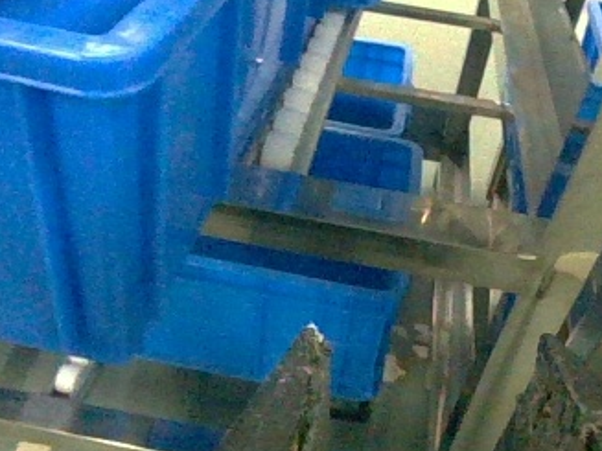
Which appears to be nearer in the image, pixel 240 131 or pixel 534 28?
pixel 240 131

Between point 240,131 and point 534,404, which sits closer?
point 534,404

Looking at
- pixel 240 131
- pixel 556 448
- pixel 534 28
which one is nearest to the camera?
pixel 556 448

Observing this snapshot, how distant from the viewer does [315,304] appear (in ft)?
2.591

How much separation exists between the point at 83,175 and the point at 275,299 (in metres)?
0.521

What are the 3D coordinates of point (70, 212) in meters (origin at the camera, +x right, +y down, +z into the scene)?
(-0.091, -0.006, 0.303)

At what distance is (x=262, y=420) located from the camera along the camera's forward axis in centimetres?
8.1

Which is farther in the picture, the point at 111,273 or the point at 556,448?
the point at 111,273

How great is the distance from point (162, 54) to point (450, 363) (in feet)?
2.478

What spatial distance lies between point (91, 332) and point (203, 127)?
113 millimetres

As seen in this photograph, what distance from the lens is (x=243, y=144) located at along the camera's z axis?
50.6 cm

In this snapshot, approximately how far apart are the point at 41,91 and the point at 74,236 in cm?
7.2

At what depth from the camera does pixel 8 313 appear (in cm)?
35.1

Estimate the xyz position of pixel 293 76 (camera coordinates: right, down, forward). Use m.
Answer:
(-0.006, -0.128, 0.629)

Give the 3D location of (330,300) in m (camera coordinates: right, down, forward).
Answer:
(0.032, 0.079, 0.784)

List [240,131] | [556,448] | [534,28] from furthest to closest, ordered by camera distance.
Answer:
[534,28] → [240,131] → [556,448]

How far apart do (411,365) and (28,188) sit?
91.7cm

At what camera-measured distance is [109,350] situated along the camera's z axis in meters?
0.359

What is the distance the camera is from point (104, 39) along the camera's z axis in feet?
0.822

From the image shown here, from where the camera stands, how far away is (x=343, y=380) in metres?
0.849

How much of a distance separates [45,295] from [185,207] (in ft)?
0.258

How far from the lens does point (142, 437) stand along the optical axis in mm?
808

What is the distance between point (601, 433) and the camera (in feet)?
0.253
